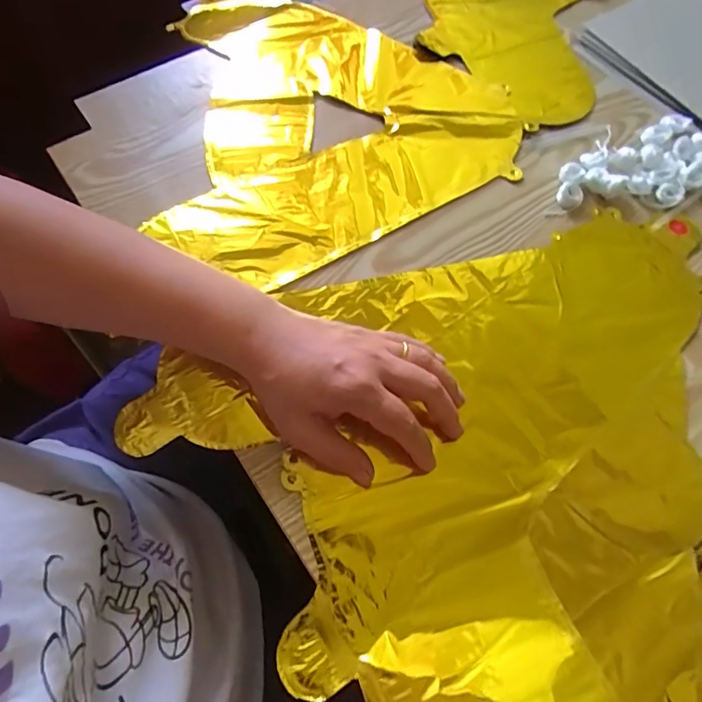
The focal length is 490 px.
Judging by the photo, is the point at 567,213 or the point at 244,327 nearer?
the point at 244,327

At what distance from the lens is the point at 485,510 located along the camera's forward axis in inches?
12.74

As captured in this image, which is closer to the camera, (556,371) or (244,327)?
(244,327)

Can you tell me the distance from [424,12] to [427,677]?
589 millimetres

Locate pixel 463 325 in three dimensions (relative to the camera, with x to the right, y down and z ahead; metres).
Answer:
(0.085, -0.020, 0.372)

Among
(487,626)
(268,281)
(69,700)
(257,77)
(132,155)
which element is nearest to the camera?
(69,700)

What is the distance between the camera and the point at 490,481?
0.331 metres

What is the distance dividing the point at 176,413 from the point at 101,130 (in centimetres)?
27.1

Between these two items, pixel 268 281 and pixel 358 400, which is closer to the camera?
pixel 358 400

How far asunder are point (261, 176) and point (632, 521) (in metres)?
0.377

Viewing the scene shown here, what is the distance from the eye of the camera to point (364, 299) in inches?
14.68

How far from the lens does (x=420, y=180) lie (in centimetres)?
41.6

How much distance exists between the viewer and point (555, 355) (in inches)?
14.43

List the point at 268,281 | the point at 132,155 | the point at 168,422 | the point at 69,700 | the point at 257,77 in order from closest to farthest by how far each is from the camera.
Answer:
the point at 69,700 < the point at 168,422 < the point at 268,281 < the point at 132,155 < the point at 257,77

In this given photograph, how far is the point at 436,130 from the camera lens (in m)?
0.444

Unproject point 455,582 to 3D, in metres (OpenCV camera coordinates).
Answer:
(0.061, 0.137, 0.303)

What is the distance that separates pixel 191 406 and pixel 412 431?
0.150m

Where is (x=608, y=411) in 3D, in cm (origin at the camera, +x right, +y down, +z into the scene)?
(18.2, 4.2, 35.2)

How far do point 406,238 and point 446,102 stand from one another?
16.6cm

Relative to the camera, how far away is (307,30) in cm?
48.8

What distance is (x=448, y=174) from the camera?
1.385ft

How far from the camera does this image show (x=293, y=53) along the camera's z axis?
18.91 inches

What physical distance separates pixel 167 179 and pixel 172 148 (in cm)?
3.9
